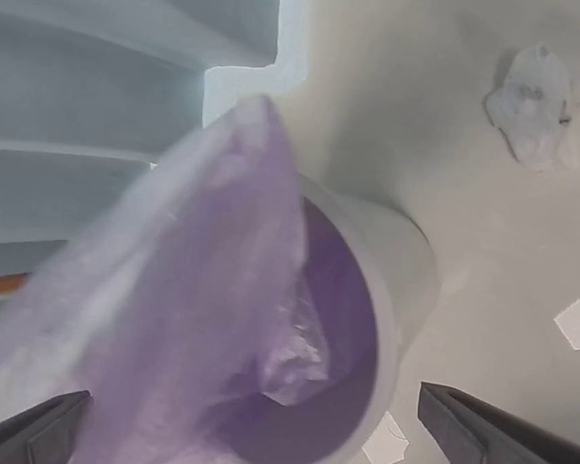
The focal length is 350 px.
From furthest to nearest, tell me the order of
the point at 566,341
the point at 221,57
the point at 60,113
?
the point at 221,57 → the point at 60,113 → the point at 566,341

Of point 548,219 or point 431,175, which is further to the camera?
point 431,175

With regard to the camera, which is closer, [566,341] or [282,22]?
[566,341]

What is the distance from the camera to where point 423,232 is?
1.329ft

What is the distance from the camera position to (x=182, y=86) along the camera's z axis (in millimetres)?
511

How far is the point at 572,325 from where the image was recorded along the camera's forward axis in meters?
0.312

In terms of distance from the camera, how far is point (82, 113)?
0.393m

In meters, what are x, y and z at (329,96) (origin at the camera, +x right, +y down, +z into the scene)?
(0.056, -0.184, 0.464)

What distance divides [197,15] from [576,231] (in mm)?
461

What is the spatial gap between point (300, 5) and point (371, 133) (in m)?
0.233

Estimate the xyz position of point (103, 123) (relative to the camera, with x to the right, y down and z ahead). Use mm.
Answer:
(-247, -145, 422)

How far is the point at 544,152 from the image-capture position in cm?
29.1

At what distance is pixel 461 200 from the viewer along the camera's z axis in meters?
0.379

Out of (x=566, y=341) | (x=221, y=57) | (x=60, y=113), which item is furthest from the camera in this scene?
(x=221, y=57)

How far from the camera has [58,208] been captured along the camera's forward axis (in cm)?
50.8

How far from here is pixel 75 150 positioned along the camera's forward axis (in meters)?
0.403

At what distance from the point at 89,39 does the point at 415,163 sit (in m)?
0.432

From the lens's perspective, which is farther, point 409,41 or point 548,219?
point 409,41

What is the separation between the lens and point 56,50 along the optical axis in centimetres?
34.0

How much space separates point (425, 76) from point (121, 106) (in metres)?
0.396

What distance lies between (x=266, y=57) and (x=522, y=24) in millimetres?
318

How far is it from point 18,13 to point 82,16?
2.99 inches

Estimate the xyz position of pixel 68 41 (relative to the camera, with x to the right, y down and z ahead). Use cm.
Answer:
(-26.6, -23.4, 34.8)
